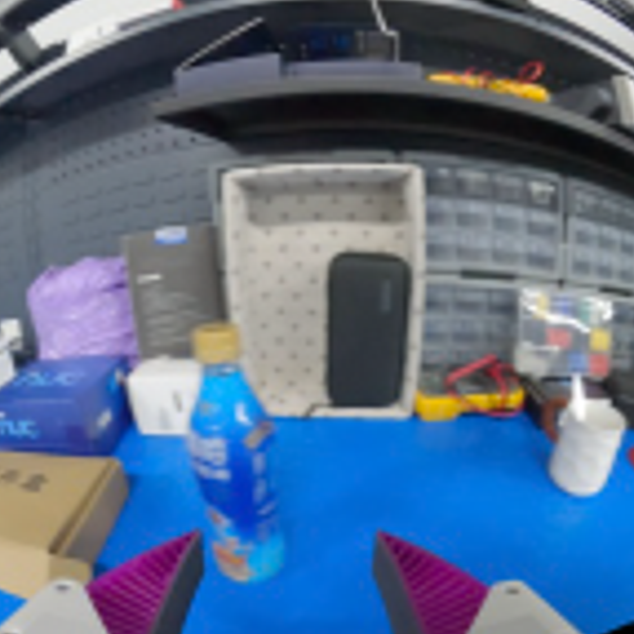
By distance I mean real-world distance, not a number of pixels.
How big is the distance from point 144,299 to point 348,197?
33.0cm

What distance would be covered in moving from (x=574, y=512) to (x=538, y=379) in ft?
0.827

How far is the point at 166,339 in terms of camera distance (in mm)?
560

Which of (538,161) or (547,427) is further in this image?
(538,161)

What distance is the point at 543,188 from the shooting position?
0.516 m

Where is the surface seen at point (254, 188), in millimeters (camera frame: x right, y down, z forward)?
(-84, -187, 529)

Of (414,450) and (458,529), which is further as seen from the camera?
(414,450)

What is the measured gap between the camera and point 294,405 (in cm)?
56.9

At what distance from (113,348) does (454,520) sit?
0.555 m

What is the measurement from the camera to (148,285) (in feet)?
1.756

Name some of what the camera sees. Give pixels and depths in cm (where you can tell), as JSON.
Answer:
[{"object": "cardboard box", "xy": [19, 516], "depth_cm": 23.9}, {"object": "grey cabinet", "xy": [325, 290]}, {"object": "small white container", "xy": [587, 445], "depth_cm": 32.3}, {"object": "blue crate", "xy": [55, 405], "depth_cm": 39.3}, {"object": "water bottle", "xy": [232, 463]}]

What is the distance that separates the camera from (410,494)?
382 mm

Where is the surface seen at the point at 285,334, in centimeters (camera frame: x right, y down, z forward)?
(-4.8, 2.6, 59.6)

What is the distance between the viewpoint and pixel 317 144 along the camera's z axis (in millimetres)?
673

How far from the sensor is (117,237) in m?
0.759

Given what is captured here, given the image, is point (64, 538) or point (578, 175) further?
point (578, 175)

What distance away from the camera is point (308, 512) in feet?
1.186

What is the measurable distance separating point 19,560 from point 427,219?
0.644 m
